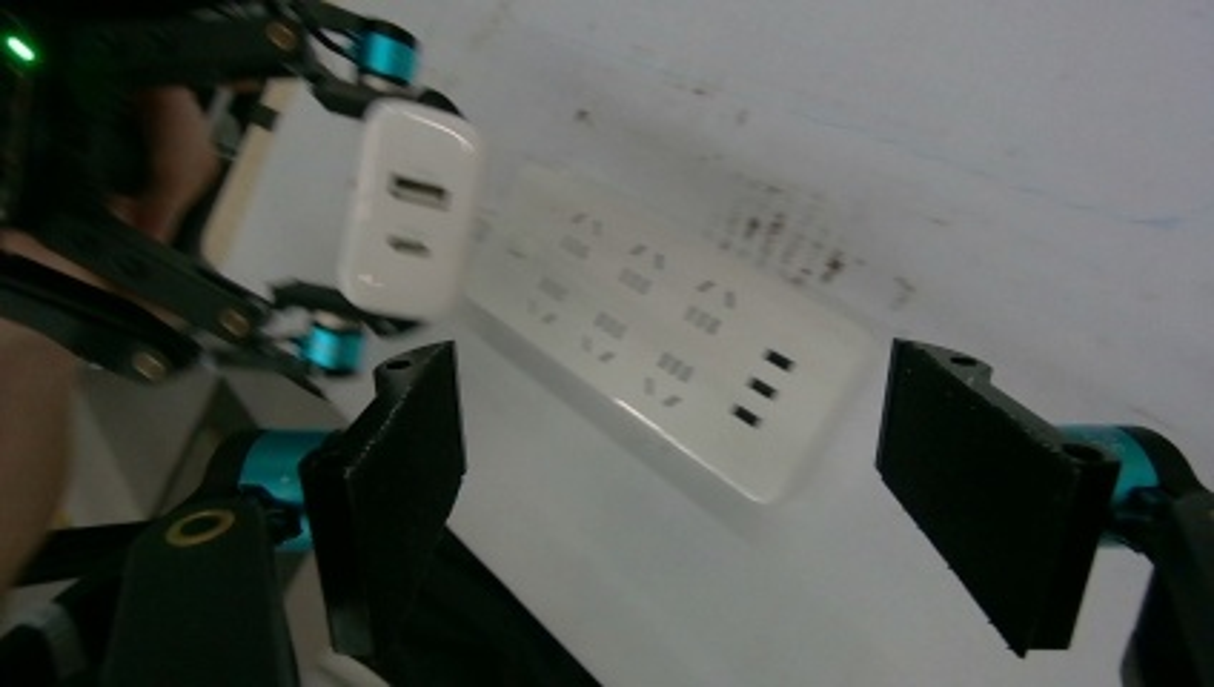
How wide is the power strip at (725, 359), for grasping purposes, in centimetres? 8.4 centimetres
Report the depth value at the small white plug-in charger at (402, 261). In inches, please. 5.4 inches
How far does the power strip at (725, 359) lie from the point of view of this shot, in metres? 0.279 metres
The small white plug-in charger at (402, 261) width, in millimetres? 25 millimetres
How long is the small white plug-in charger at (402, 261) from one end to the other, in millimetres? 45 millimetres
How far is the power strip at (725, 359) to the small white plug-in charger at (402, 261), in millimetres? 174 millimetres
